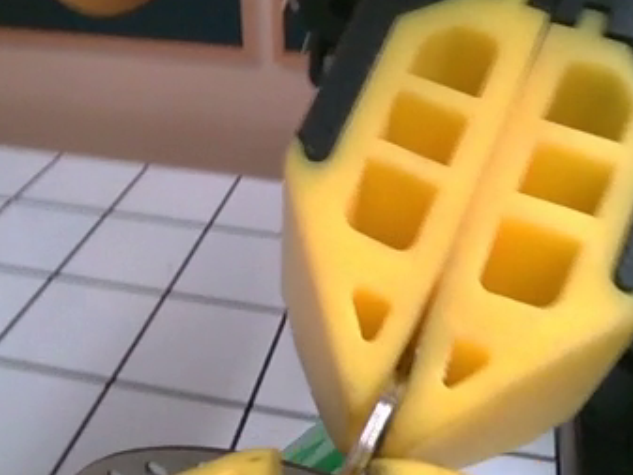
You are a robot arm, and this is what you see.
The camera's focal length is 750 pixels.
Along the camera's viewing axis, the spot at (374, 87) is 102mm out.
The estimated depth of the spot at (258, 83) from the camera is 767mm.
The actual distance between the spot at (23, 162) and the spot at (380, 214) is close to 743mm.
The depth of the spot at (603, 470) is 444mm.
The direct distance between the spot at (346, 415) and the spot at (603, 470) works out to 406mm.
The Euclidean distance from the spot at (374, 87) to the spot at (258, 83) measures 682mm.
Looking at the spot at (346, 415) and the spot at (23, 162), the one further back is the spot at (23, 162).
The distance between the lens and the spot at (17, 243) is 653mm.
